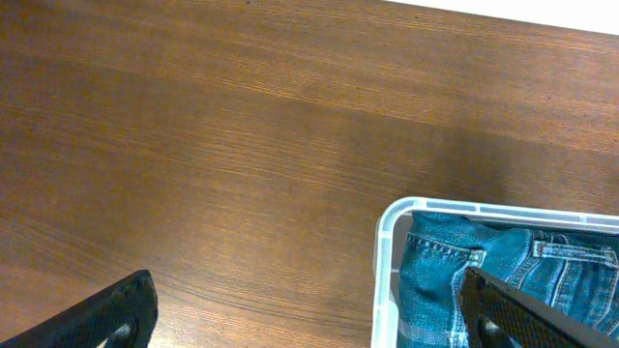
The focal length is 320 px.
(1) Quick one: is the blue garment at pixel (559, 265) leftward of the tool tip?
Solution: No
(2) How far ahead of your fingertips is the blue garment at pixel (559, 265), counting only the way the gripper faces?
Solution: 0.132 m
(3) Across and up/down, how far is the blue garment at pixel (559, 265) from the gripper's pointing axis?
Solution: Right 0.211 m; down 0.112 m
